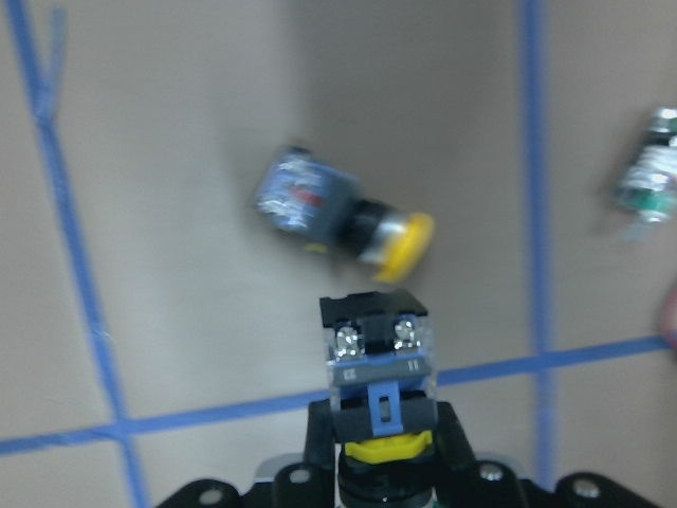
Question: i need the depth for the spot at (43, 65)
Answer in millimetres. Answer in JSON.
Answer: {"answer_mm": 249}

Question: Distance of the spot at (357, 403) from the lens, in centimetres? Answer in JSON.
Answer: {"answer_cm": 14.0}

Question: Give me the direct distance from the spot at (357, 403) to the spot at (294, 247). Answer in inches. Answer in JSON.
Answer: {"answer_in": 5.8}

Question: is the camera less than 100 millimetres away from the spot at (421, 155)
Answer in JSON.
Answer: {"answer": false}

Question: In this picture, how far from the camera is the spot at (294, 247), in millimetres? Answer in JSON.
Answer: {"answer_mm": 277}

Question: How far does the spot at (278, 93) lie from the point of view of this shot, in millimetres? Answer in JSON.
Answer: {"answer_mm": 257}

